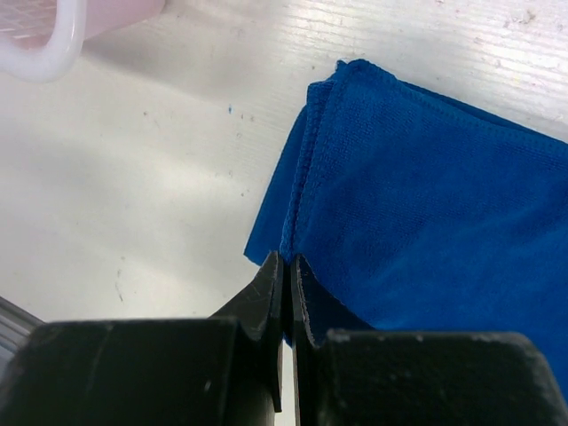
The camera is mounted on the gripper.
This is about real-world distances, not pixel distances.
The Euclidean distance from the point at (220, 100) to the point at (312, 106) measures 0.071 meters.
From the viewpoint of this photo, the point at (298, 23) is 0.209 meters away.
Of the point at (516, 28) and the point at (13, 299), nearest the camera position is the point at (516, 28).
Between the point at (220, 100) and the point at (59, 138), the object deeper in the scene is the point at (59, 138).
Looking through the camera, the point at (312, 106) is about 0.217 meters away.
